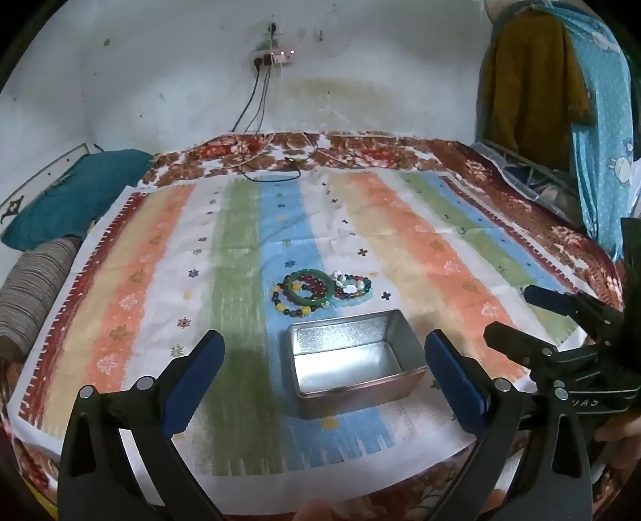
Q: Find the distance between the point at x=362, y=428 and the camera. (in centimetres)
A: Along the camera's viewing axis, the point at x=362, y=428 is 22.9cm out.
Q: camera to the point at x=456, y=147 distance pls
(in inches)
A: Looking through the camera, the point at x=456, y=147 is about 41.8in away.
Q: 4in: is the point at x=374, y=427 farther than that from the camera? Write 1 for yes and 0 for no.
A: 1
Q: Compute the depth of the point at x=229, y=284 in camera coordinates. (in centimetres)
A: Measured from the camera, the point at x=229, y=284 is 39.9cm away.
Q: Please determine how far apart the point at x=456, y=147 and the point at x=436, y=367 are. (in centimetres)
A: The direct distance between the point at x=456, y=147 and the point at x=436, y=367 works out to 133.7cm.
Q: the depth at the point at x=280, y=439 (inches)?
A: The distance from the camera to the point at x=280, y=439 is 8.4in.
